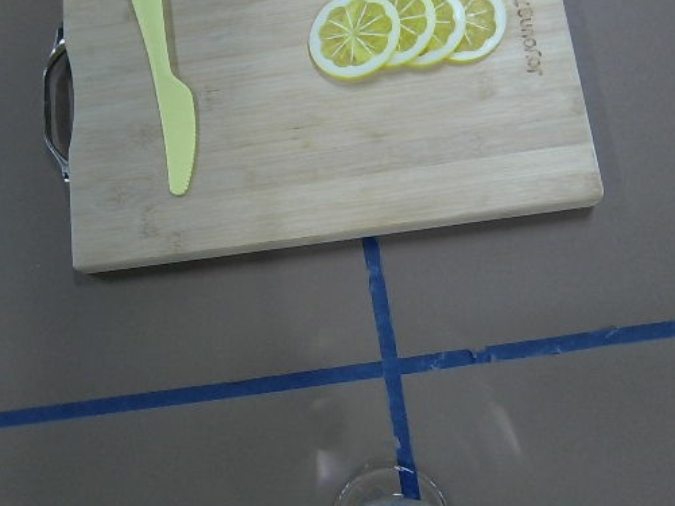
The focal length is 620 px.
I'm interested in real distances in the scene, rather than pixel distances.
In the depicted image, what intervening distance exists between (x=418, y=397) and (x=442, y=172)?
0.139 metres

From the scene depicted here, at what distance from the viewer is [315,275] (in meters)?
0.396

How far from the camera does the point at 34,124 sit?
1.410 feet

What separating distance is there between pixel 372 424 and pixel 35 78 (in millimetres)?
332

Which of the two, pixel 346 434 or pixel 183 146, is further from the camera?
pixel 183 146

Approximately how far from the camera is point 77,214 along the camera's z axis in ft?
1.298

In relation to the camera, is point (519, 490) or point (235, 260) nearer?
point (519, 490)

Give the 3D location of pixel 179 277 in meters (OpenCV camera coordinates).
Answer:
(-0.102, 0.016, 0.401)

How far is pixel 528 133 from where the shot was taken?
0.392 meters

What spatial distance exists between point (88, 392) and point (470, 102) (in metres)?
0.303

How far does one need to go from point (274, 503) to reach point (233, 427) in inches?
2.03

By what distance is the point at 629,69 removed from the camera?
413mm

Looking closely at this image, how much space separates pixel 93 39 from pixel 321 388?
0.914 ft

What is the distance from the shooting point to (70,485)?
0.377 meters

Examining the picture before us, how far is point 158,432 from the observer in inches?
14.99

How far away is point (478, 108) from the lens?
1.303ft

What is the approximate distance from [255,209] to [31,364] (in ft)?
0.576

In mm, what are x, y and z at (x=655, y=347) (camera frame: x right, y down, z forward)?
(190, 57, 375)

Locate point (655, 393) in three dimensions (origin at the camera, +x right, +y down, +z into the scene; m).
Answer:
(0.187, 0.083, 0.369)

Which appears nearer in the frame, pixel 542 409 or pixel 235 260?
pixel 542 409

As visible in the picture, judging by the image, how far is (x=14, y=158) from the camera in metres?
0.425
